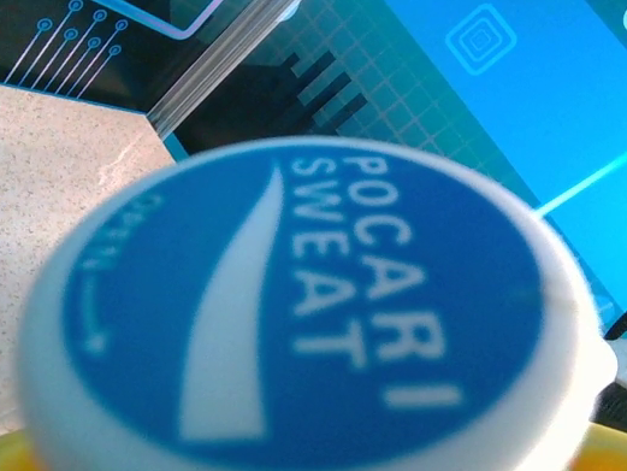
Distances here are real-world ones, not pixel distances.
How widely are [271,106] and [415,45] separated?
24.6 centimetres

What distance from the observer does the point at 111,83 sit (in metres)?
0.702

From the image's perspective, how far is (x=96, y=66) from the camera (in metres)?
0.654

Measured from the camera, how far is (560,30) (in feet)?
2.003

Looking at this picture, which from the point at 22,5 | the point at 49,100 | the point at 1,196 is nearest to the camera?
the point at 1,196

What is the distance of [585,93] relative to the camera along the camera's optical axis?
60.5 centimetres

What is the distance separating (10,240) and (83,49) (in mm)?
304

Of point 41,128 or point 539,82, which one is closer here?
point 41,128

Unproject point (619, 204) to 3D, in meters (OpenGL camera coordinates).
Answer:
(0.396, 0.040, -0.601)

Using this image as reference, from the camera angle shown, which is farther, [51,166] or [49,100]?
[49,100]

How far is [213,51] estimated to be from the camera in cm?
77.0

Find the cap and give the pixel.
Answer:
[302,317]

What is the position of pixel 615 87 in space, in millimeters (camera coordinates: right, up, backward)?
(382, 187, -590)

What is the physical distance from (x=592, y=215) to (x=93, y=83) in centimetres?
71.7

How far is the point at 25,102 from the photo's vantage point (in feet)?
1.883

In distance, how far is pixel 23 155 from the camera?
0.517 meters

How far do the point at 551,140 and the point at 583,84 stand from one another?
7.7cm

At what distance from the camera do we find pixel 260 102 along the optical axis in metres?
0.784
